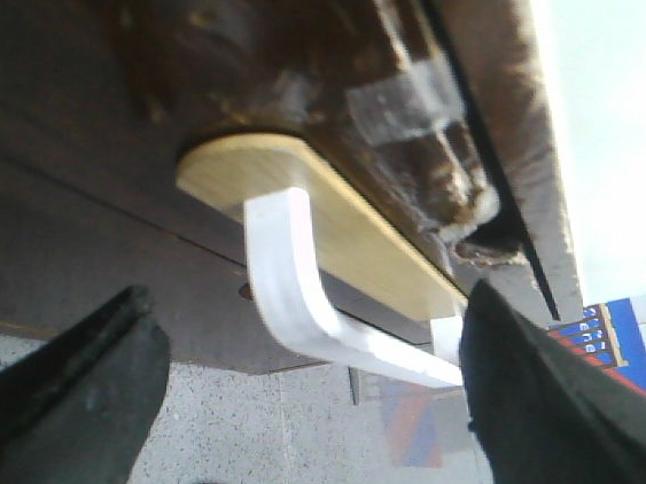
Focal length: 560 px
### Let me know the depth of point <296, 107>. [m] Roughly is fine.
Depth: 0.10 m.

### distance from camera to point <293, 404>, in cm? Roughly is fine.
43 cm or so.

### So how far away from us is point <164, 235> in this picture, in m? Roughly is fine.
0.15 m from the camera.

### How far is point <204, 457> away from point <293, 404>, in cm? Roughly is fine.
About 12 cm apart.

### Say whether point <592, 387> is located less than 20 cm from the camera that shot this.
yes

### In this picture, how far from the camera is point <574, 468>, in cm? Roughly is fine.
Roughly 8 cm.

